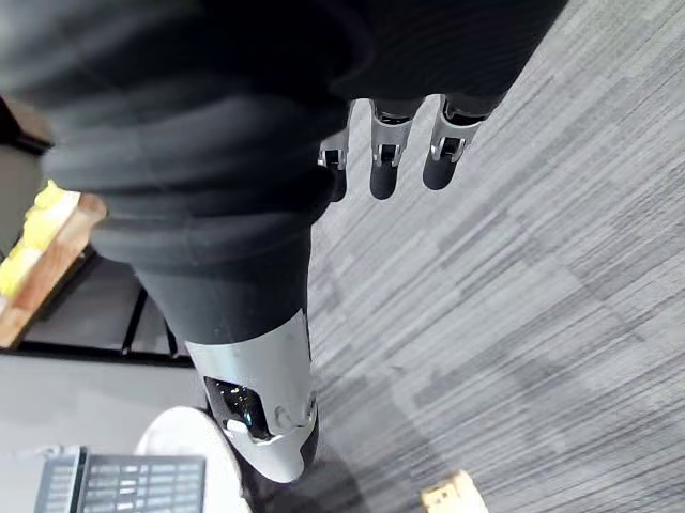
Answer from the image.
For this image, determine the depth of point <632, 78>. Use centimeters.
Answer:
approx. 58.4 centimetres
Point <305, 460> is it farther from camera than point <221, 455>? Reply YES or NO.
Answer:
NO
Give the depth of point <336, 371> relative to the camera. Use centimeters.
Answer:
approx. 92.0 centimetres
